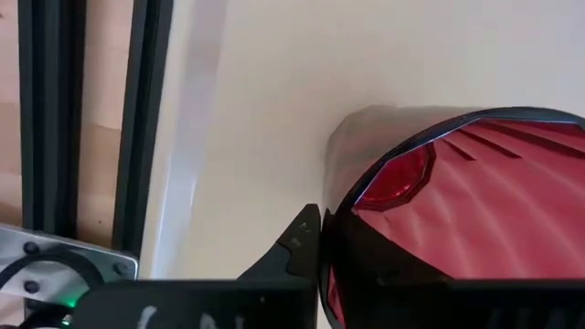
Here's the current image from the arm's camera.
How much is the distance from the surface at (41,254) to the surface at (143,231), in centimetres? ~6.0 cm
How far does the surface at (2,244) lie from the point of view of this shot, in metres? I'd say 0.177 m.
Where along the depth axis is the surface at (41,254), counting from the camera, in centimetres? Approximately 18.0 cm.
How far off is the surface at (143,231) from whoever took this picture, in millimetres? Roughly 190 mm.
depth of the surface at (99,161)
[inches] Around 7.5 in.
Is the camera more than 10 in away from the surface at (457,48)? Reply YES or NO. NO
